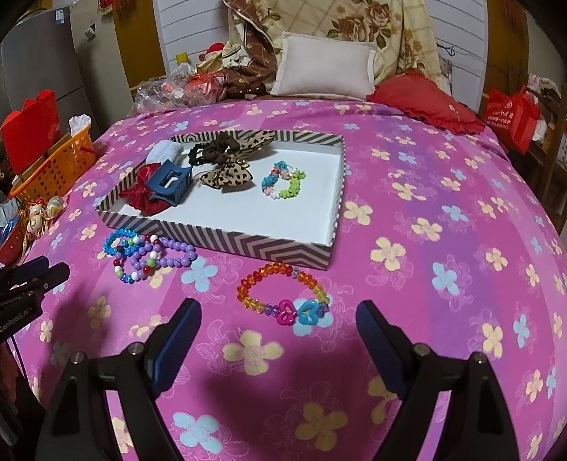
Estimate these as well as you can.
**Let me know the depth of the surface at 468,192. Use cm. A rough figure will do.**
28 cm, roughly.

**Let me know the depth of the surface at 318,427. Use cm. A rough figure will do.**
11 cm, roughly.

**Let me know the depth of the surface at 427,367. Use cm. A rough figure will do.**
6 cm, roughly.

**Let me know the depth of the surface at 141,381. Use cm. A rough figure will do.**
5 cm, roughly.

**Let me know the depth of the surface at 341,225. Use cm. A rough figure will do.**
24 cm, roughly.

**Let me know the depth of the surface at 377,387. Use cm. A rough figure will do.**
13 cm, roughly.

